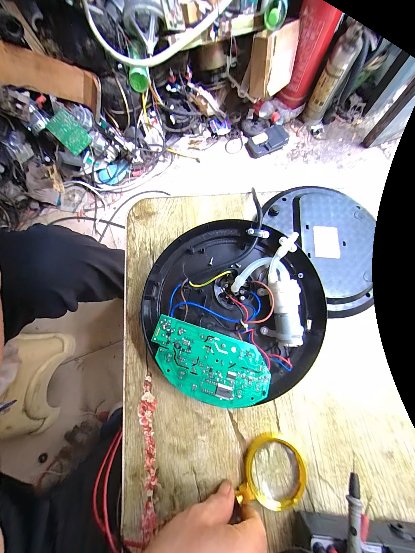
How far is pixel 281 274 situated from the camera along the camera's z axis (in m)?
0.265

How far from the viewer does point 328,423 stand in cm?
26.1

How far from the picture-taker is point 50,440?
2.165 feet

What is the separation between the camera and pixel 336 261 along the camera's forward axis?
0.977 feet

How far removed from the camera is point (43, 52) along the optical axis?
68.2 centimetres

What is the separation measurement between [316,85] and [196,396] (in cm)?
124.2

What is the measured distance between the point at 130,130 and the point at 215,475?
1.106 metres

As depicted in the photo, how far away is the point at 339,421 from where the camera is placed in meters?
0.262

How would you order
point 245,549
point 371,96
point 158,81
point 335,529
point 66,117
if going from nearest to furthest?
point 245,549
point 335,529
point 66,117
point 158,81
point 371,96

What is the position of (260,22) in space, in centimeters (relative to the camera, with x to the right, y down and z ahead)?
(18.3, -87.0, 70.3)

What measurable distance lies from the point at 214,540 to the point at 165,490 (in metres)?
0.104

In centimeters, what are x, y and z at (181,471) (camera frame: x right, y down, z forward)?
(-3.0, 23.0, 24.2)

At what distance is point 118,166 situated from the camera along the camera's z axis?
34.51 inches

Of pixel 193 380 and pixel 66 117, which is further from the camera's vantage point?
pixel 66 117

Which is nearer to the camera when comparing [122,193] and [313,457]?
[313,457]

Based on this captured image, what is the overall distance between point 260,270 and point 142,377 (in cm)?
21.2

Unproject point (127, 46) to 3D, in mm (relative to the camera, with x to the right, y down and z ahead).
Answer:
(-266, -766, 685)

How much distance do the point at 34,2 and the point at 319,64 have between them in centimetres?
100.2

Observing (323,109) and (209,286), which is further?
(323,109)

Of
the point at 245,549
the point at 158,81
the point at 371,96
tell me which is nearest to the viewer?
the point at 245,549

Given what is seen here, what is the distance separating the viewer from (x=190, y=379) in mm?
230

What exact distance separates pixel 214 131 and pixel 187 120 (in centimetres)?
13.5

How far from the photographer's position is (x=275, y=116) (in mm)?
916
